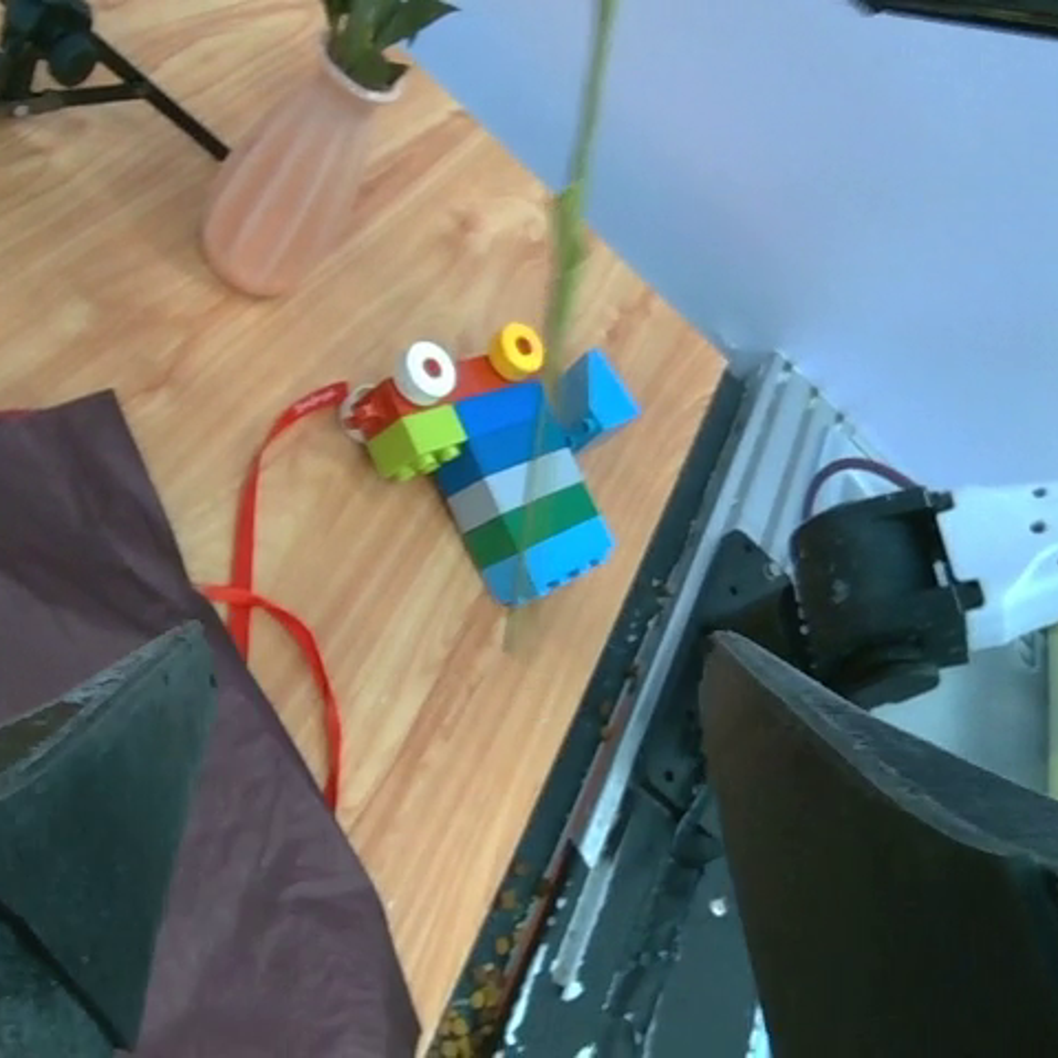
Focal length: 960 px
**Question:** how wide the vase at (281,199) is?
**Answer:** Just about 54 millimeters.

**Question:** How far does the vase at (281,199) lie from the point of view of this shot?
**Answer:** The vase at (281,199) sits about 417 millimeters away.

